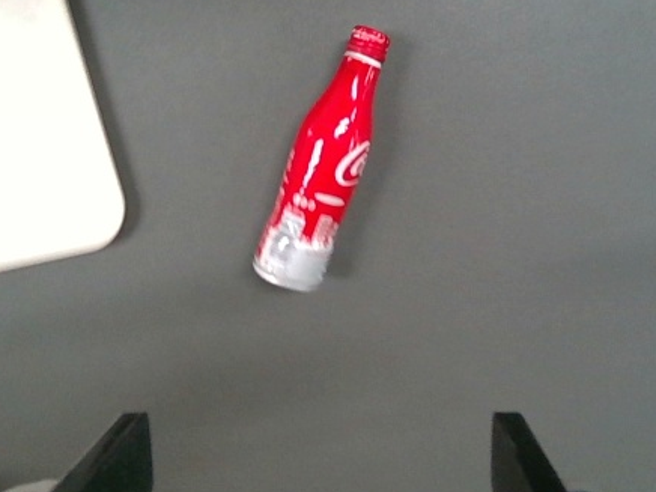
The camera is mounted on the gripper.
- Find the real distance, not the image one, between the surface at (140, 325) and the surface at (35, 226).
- approx. 4.4 in
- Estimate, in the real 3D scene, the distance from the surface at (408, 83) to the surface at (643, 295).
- approx. 9.9 in
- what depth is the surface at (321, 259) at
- approx. 16.2 in
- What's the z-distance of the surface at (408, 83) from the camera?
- approx. 16.6 in
